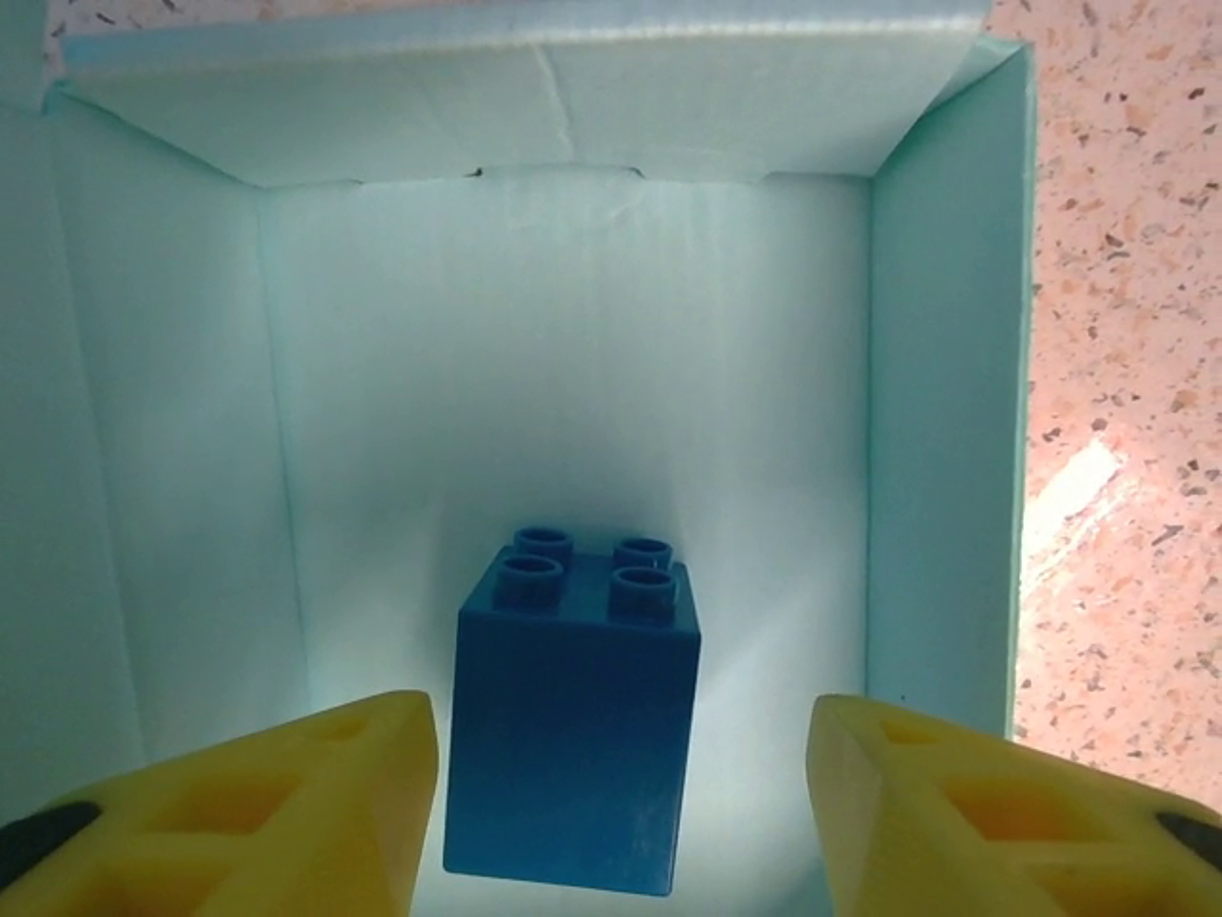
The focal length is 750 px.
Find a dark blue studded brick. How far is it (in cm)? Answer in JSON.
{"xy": [575, 726], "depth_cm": 9.7}
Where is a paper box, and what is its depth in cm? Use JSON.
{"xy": [936, 383], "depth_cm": 10.3}
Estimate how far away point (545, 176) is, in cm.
11.9
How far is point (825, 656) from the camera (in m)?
0.130
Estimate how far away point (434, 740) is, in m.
0.093
